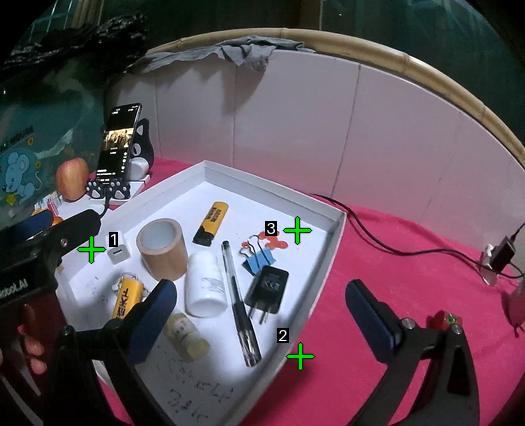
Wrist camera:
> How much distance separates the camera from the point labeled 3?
About 10.9 inches.
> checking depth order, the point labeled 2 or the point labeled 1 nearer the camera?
The point labeled 2.
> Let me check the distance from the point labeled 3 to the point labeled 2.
About 6.6 inches.
